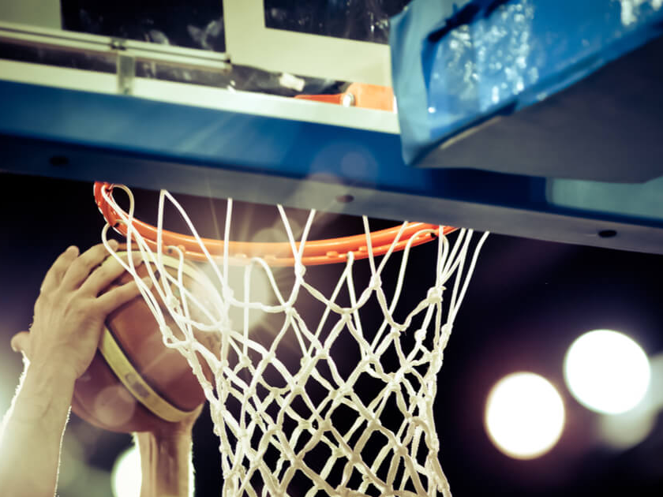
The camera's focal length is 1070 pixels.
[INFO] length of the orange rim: 0.44 metres
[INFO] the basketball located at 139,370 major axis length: 0.25 metres
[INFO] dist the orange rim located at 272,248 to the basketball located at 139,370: 0.27 metres
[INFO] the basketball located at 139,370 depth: 1.47 metres
